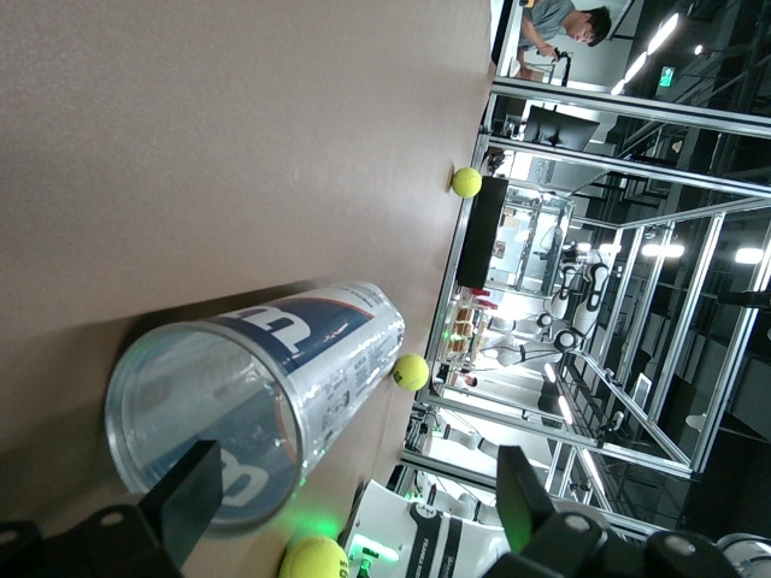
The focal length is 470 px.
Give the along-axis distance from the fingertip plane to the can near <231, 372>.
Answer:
4.3 cm.
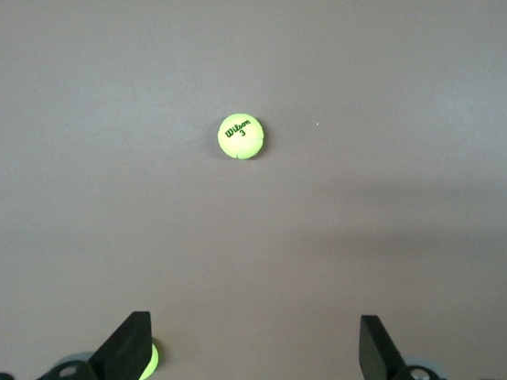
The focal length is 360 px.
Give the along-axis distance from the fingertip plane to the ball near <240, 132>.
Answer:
36.6 cm.
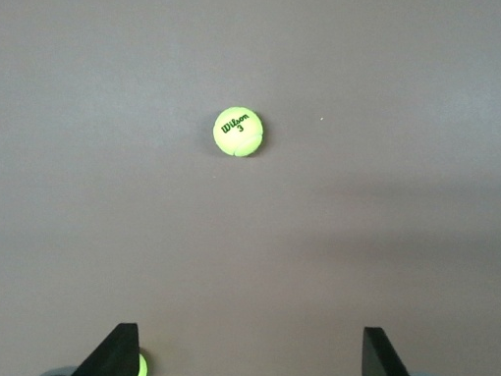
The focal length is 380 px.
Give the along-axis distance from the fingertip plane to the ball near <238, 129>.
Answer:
35.9 cm.
